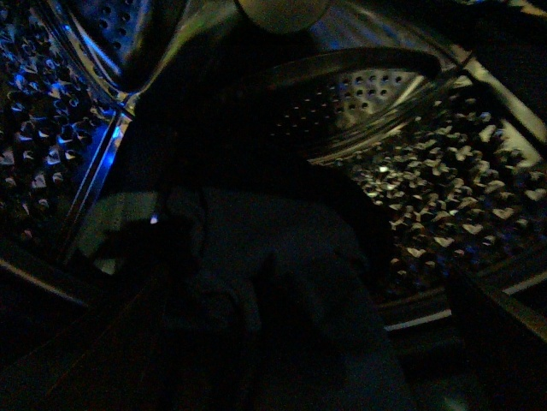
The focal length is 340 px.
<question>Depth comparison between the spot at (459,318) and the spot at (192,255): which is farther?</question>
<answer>spot at (192,255)</answer>
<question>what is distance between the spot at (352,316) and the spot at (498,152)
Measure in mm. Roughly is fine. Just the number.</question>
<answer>276</answer>
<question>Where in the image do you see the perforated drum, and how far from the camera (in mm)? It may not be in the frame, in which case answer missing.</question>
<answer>(444,180), 402mm</answer>
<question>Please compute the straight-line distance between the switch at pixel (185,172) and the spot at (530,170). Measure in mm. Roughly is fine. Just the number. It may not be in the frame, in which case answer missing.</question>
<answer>missing</answer>
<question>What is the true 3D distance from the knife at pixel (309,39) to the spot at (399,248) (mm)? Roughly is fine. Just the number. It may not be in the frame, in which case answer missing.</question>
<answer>missing</answer>
